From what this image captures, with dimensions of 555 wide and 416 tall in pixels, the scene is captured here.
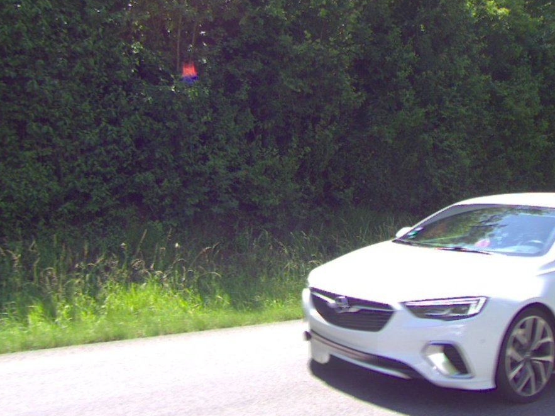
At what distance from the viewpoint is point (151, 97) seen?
1064cm

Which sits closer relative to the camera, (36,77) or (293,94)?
(36,77)

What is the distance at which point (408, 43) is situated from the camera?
1489 cm

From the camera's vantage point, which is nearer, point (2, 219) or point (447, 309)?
point (447, 309)

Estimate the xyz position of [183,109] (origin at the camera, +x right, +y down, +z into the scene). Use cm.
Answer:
(-179, -177, 1143)

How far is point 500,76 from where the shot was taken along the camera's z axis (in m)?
17.8

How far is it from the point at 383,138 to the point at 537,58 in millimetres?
6446

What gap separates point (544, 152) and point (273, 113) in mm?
9565

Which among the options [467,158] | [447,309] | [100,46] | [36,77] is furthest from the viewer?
[467,158]

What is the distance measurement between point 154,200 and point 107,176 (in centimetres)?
107

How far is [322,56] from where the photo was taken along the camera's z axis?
13.4 metres

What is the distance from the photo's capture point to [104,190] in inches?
427

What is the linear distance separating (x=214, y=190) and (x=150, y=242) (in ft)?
6.25

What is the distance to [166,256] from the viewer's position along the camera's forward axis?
10.6 meters

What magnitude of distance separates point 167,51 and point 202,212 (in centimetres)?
319

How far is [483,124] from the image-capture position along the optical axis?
16001 mm

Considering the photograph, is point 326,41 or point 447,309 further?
point 326,41

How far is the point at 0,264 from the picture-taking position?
29.2 ft

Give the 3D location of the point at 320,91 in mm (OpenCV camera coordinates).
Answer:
(963, -2646, 14722)

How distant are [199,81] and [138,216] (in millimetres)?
2707

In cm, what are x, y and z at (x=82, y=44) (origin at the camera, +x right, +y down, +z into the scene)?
(-322, -259, 981)

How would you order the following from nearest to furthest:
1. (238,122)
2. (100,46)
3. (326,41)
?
(100,46)
(238,122)
(326,41)

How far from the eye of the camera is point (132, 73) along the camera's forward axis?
10.8 metres
